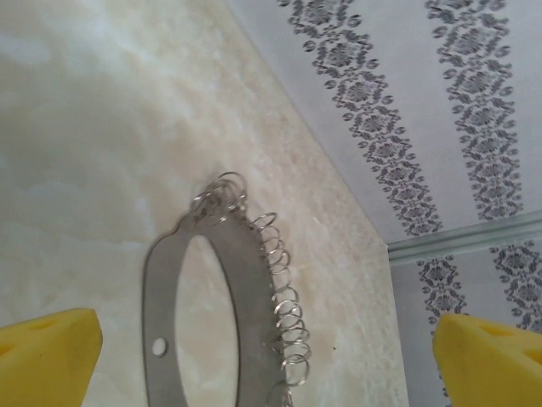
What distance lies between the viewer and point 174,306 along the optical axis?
6.82 inches

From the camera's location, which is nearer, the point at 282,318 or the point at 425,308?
the point at 282,318

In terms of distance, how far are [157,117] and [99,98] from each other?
0.038 metres

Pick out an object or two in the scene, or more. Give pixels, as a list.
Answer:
- keyring [245, 279]

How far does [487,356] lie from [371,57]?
0.400 m

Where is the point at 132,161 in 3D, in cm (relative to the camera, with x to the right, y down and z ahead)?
(-7.3, -2.2, 17.5)

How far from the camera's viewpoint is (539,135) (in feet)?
1.582

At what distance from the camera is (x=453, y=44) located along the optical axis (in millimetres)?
390

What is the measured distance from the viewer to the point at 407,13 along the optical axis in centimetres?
36.6

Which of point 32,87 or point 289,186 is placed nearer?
point 32,87

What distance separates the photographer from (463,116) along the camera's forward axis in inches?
18.34

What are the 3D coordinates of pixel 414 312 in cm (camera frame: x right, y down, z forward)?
(28.2, 21.3, 65.5)

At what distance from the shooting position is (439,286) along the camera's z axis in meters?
0.658

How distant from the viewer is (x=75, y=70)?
160 millimetres

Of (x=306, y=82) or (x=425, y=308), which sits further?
(x=425, y=308)

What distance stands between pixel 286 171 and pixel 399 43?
210 millimetres

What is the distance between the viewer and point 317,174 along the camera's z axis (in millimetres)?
424

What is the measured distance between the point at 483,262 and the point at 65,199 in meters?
0.713
